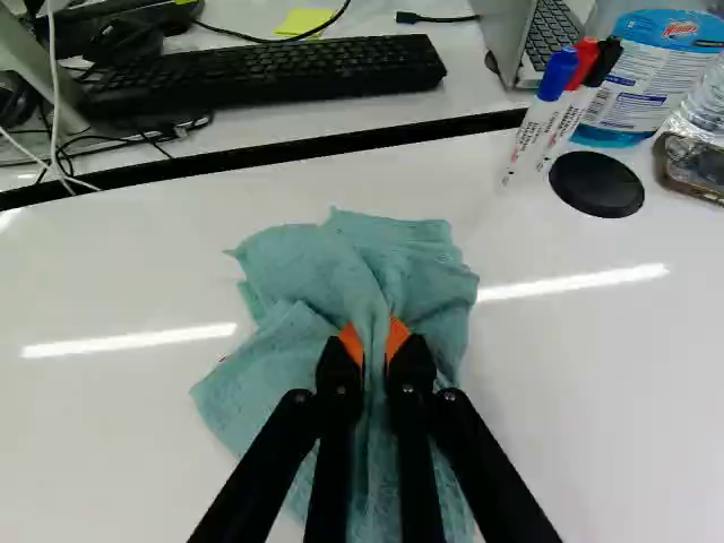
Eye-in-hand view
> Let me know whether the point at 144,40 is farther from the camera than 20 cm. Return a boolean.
True
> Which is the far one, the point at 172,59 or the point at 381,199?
The point at 172,59
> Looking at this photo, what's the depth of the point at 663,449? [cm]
Roughly 16.9 cm
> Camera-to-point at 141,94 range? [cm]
Roughly 30.6 cm
